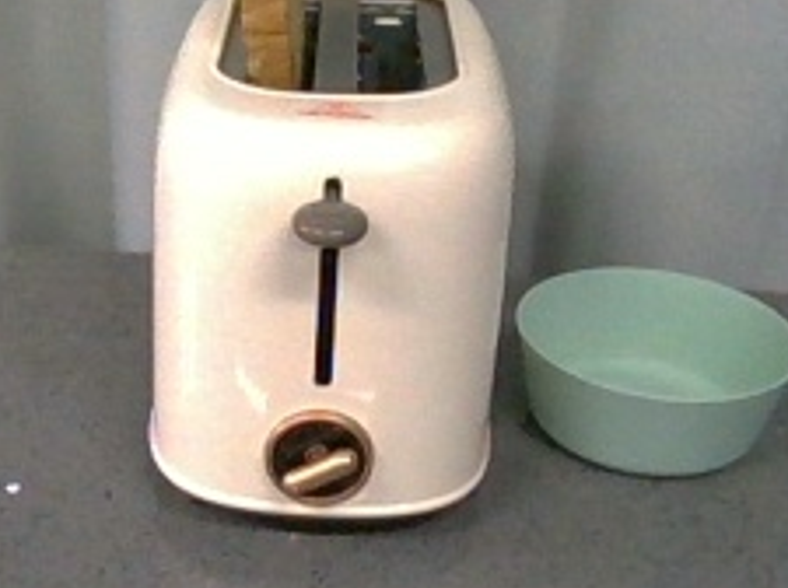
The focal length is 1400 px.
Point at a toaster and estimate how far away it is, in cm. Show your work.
Location: (334, 211)
Endpoints: (157, 242), (507, 251)
Apparent size = √((507 - 157)² + (251 - 242)²) = 350 px
Real size ≈ 12.2 cm
Depth = focal length × real size / apparent size = 1400 × 12.2 / 350 = 48.8 cm
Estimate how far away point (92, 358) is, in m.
0.67
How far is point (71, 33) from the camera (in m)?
0.73
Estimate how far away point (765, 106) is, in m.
0.68
